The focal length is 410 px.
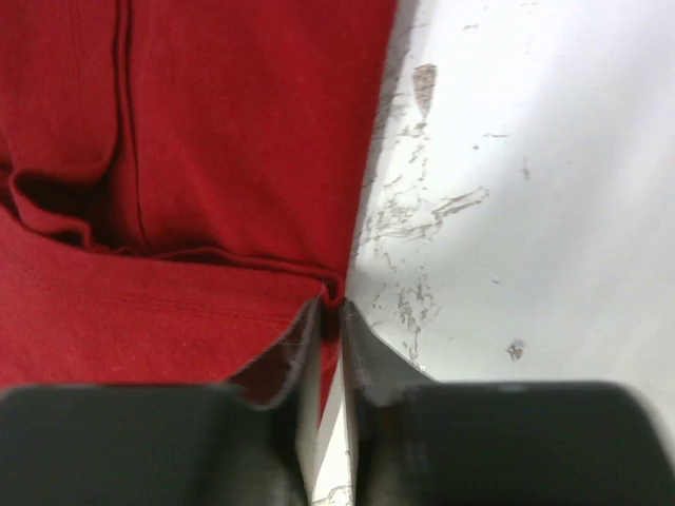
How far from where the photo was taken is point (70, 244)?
0.573 feet

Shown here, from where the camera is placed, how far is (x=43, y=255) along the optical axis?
17.5cm

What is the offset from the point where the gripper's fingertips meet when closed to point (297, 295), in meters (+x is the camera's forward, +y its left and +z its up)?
(0.011, 0.013, 0.005)

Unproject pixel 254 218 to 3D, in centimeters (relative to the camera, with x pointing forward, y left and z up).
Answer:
(15.6, 3.0, 1.3)

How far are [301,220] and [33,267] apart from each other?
0.124m

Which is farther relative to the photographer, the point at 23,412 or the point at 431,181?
the point at 431,181

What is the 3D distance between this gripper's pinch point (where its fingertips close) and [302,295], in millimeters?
16

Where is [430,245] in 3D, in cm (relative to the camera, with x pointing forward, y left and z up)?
(14.3, -3.3, 0.3)

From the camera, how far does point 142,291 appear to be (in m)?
0.173

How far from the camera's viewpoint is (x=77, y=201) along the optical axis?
17.5 cm

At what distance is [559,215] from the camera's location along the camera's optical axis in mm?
128

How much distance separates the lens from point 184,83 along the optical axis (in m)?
0.146

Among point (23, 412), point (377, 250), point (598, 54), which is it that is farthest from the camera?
point (377, 250)

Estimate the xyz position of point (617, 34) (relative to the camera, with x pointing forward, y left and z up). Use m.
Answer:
(0.111, -0.077, 0.060)

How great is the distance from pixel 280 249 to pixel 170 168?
2.09 inches

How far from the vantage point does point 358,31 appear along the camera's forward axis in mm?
127

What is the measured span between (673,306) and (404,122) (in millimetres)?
101

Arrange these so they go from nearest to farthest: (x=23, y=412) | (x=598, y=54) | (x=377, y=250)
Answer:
1. (x=23, y=412)
2. (x=598, y=54)
3. (x=377, y=250)

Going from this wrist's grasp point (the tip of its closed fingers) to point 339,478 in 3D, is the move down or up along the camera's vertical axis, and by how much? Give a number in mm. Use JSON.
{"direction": "down", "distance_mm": 81}

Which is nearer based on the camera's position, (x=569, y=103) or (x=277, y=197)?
(x=569, y=103)

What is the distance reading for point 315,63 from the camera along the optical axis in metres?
0.132

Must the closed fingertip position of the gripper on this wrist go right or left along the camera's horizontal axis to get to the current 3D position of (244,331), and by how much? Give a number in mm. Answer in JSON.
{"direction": "left", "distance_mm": 36}

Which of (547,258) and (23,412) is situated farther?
(547,258)

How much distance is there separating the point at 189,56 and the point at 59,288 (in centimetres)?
11.6

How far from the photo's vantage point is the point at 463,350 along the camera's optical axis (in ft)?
0.494

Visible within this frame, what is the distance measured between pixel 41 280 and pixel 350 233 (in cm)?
14.1

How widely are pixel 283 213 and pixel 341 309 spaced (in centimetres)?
4.2
